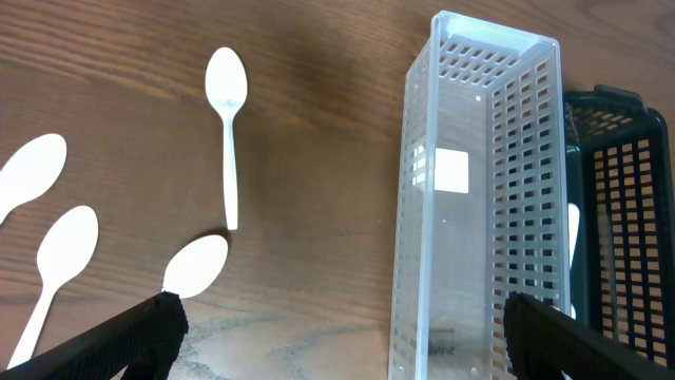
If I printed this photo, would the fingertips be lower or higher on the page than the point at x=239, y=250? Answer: lower
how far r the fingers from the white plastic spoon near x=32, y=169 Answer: approximately 12.5 inches
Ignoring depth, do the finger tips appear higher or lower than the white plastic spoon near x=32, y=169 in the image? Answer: lower
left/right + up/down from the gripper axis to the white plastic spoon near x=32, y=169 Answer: left 10.0 inches, down 1.4 inches
